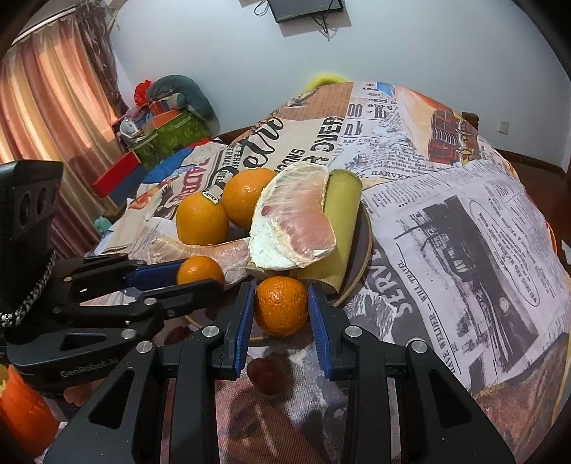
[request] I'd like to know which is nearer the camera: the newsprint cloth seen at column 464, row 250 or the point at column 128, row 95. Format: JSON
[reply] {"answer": "newsprint cloth seen at column 464, row 250"}
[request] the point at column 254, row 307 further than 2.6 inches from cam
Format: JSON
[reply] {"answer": true}
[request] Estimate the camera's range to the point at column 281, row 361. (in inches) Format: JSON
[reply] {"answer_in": 5.1}
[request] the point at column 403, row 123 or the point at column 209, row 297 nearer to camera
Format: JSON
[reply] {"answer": "point at column 209, row 297"}
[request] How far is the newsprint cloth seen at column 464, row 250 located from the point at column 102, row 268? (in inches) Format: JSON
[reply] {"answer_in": 11.3}
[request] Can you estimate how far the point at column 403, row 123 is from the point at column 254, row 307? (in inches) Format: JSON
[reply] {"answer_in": 16.4}
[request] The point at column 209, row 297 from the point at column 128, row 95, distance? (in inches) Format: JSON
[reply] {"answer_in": 92.3}
